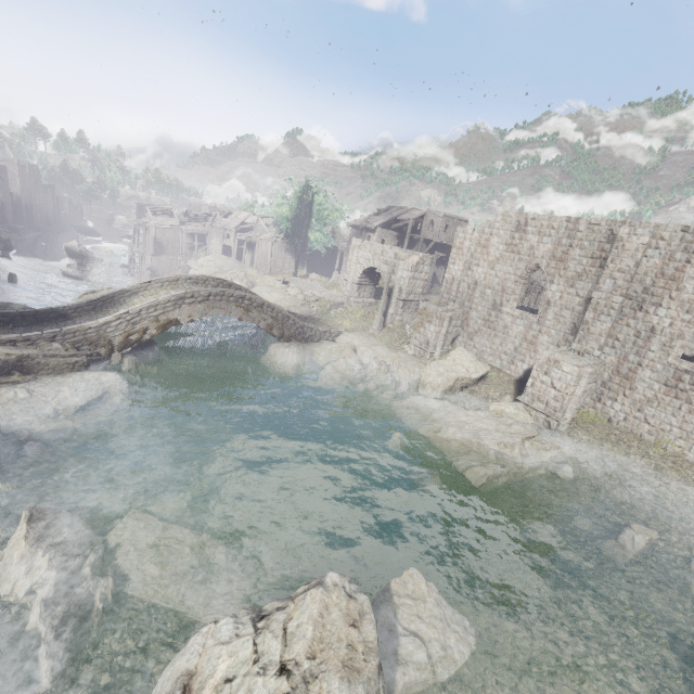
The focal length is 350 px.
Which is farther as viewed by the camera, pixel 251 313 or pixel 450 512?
pixel 251 313

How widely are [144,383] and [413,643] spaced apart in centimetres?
1668

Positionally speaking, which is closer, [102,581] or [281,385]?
[102,581]

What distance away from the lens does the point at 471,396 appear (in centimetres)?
2044

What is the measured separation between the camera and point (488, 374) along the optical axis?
2236 cm

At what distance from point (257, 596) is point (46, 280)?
39947 mm

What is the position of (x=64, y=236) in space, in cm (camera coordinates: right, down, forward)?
(-6309, -2458, 7750)

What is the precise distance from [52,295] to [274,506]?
102 feet

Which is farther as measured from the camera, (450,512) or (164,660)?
(450,512)

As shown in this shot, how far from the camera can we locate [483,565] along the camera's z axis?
36.1 feet

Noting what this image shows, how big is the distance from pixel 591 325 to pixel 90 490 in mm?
23075

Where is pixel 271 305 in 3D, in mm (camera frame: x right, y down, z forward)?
(-4941, -2737, 22750)

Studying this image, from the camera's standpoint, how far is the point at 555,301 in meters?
20.0

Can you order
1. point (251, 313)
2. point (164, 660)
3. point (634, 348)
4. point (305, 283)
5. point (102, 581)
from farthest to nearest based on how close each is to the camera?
point (305, 283) > point (251, 313) > point (634, 348) > point (102, 581) > point (164, 660)

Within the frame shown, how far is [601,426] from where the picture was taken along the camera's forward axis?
705 inches

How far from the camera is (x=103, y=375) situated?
630 inches

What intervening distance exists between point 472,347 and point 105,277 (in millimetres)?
44484

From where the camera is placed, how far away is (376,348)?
25422 mm

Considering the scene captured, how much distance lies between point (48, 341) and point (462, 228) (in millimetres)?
24649

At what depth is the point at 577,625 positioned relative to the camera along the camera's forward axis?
9.53 metres

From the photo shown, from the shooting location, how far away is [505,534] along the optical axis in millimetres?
12188

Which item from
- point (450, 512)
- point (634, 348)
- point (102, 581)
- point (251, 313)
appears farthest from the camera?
point (251, 313)

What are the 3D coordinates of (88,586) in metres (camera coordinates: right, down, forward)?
(-5.96, 5.51, 7.99)
